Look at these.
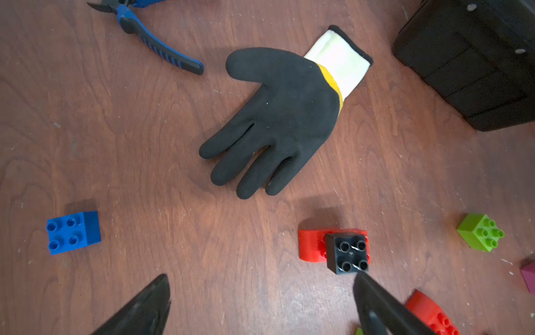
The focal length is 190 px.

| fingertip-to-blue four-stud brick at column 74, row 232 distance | 20.0cm |
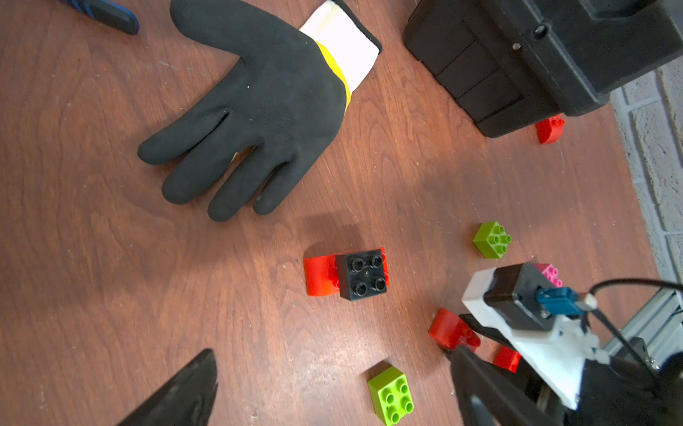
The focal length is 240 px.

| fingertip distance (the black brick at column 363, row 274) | 8.7cm |
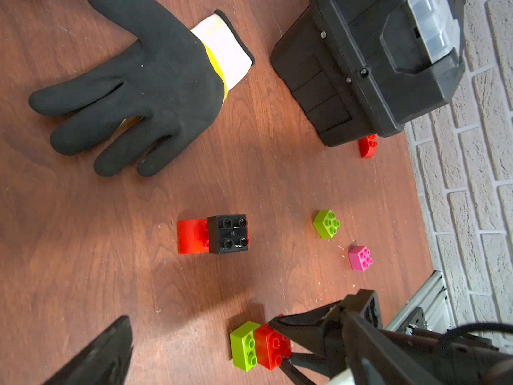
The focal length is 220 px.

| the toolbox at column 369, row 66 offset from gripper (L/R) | 16.4cm right |
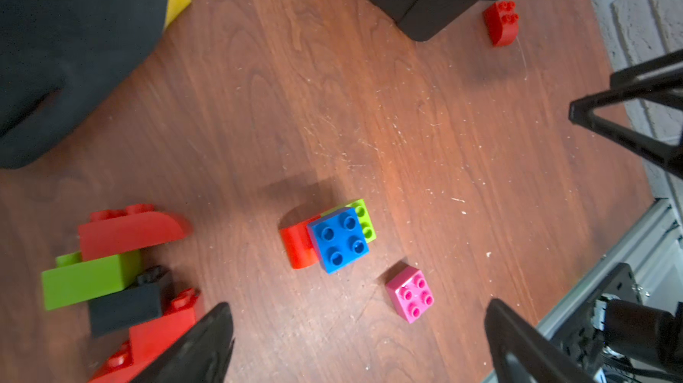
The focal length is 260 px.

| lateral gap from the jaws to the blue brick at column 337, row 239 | 1.6cm left |
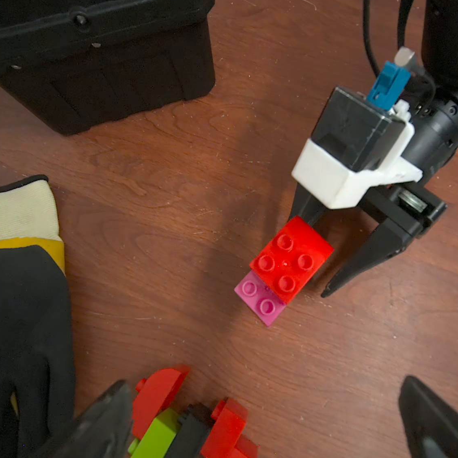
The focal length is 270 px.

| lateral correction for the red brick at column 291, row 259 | right |
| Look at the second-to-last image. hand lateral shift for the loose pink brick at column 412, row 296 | 4.4cm right |
